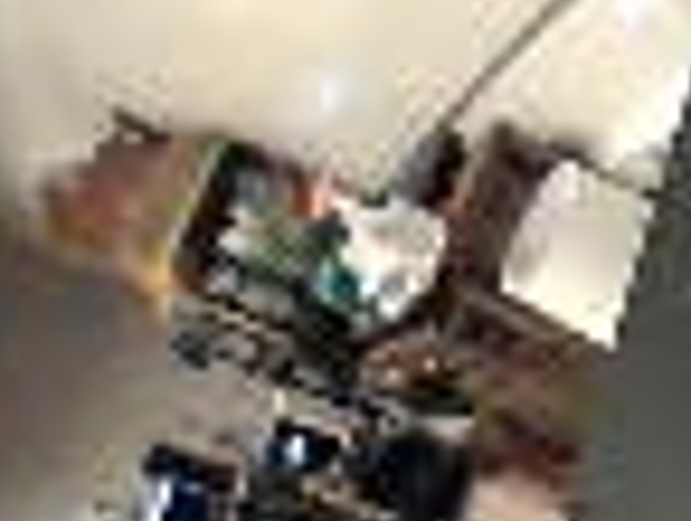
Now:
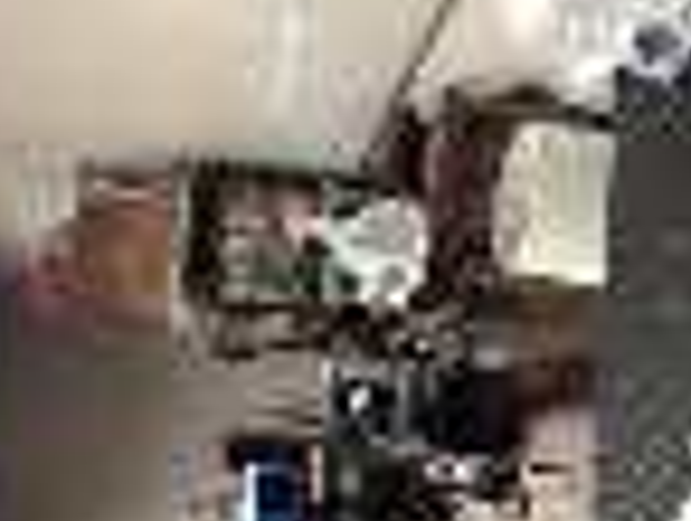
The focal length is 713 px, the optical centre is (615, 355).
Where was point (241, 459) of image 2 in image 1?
[160, 472]
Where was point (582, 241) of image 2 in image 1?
[596, 288]
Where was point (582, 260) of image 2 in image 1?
[593, 305]
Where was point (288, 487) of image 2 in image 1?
[202, 510]
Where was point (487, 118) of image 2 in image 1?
[525, 161]
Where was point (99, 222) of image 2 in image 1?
[117, 165]
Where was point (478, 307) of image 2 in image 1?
[468, 337]
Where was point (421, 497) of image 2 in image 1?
out of view
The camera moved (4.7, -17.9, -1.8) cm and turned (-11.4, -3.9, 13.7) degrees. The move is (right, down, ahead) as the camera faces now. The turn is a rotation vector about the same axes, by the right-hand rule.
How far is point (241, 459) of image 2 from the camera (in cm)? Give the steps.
In image 1: (160, 472)
Lens distortion: too large to triangulate
Depth by eye: about 494.0 cm
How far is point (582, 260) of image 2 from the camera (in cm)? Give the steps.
In image 1: (593, 305)
Lens distortion: small
With the camera's turn undone = (593, 305) rotated by (11.4, 3.9, -13.7) degrees = (612, 161)
Parallax in y = 161 - 260 = -99 px
Pixels from centre = 161 - 355 = -194 px
Depth = (focal length * move down - pixels from centre * move ahead) / parallax = (713 * (-17.9) - (-194) * (-1.8)) / (-99) = (-12762.7 - 349.2) / (-99) = -13111.9 / (-99) = 132.4 cm
